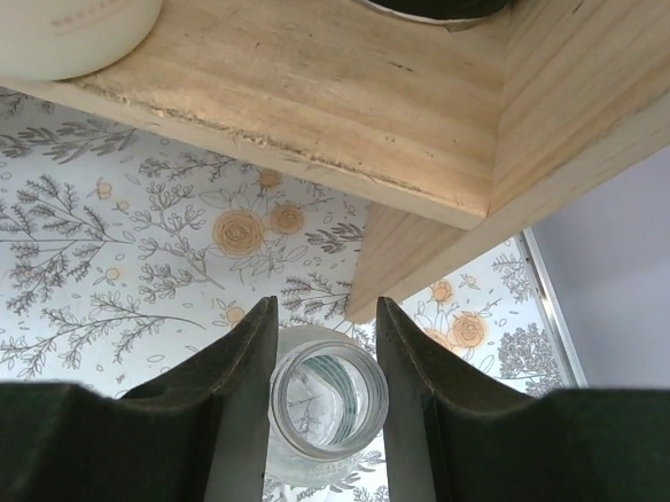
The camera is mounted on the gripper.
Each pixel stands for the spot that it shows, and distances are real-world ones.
The segment joining point (x=324, y=180) and point (x=662, y=300) has a length of 0.322 m.
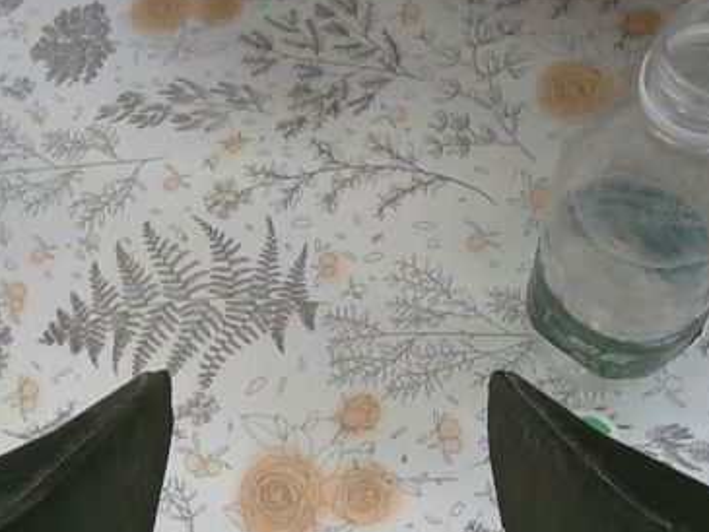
The segment joining point (x=47, y=259) and point (x=22, y=26) has a length of 0.174 m.
